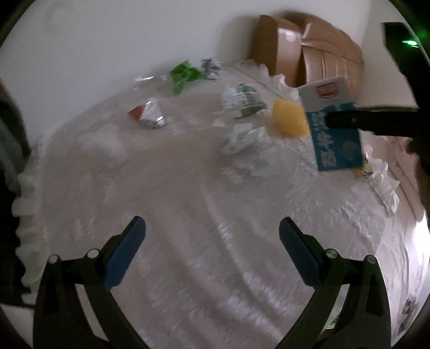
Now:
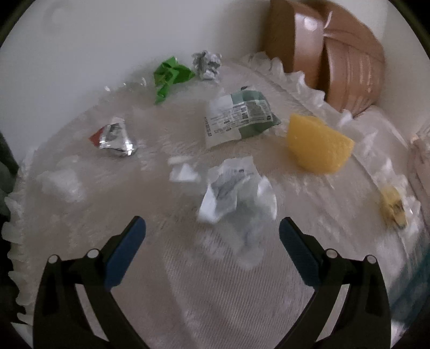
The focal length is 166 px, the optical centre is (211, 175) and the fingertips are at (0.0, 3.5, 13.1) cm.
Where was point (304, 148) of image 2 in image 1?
[284, 119]
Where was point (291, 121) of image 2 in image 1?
[274, 104]
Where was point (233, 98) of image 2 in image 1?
[236, 89]
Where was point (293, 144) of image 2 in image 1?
[277, 118]
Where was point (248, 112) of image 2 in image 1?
[246, 99]
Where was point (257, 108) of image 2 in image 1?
[251, 97]
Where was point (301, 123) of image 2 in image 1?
[281, 106]
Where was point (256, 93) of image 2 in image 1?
[250, 88]
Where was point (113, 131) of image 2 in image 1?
[151, 107]
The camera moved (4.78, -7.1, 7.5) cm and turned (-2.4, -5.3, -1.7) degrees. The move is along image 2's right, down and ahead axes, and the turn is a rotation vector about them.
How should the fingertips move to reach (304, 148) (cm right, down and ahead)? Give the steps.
In image 1: (284, 119)
Lens distortion: too large to triangulate
Depth: about 15.5 cm
Right of the camera: about 9.8 cm
Down from the camera: about -2.9 cm
Offset = (right, down, depth) - fingertips = (9.8, -2.9, 15.5) - (0.0, 3.5, 13.1) = (9.8, -6.4, 2.4) cm
Between the fingers? no
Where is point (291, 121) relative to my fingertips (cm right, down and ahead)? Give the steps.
In image 1: (274, 104)
Lens distortion: too large to triangulate
Depth: about 16.1 cm
Right of the camera: about 8.7 cm
Down from the camera: about -6.0 cm
Offset = (right, down, depth) - fingertips = (8.7, -6.0, 16.1) - (0.0, 3.5, 13.1) = (8.7, -9.5, 3.0) cm
Between the fingers? no
